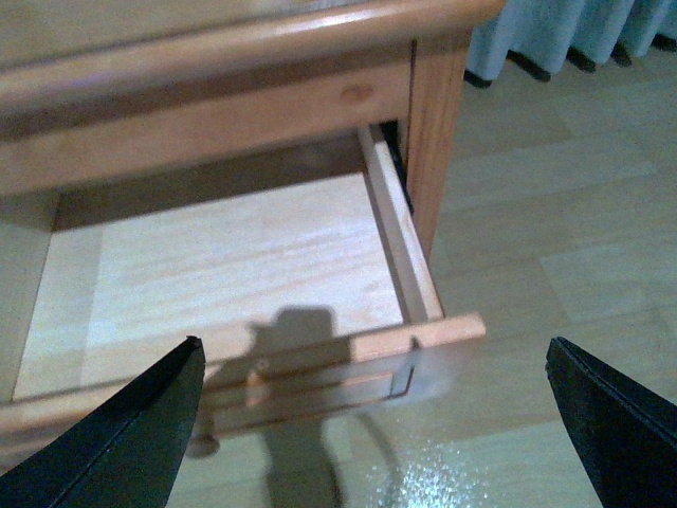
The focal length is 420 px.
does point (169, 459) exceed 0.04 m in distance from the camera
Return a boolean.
true
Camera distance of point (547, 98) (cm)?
It's roughly 90.1 cm from the lens.
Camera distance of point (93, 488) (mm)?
63 mm from the camera.
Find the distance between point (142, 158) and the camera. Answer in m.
About 0.299 m from the camera.
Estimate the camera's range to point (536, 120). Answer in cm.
87.2 cm from the camera.
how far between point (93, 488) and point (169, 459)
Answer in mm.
It's about 23 mm.
